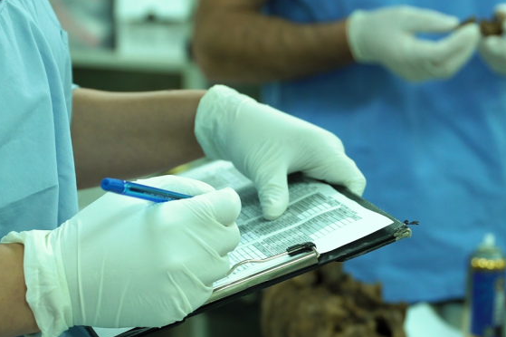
The point at [449, 42] has a depth from the camera of 136.6 centimetres.
Along the camera's viewing axis, the blue spray can is 137.2 centimetres out.
Seen from the camera, the dirt stained bone near [334, 333] lies at a depth of 121.7 centimetres.
The camera sees the clipboard at a depth of 86.8 centimetres.
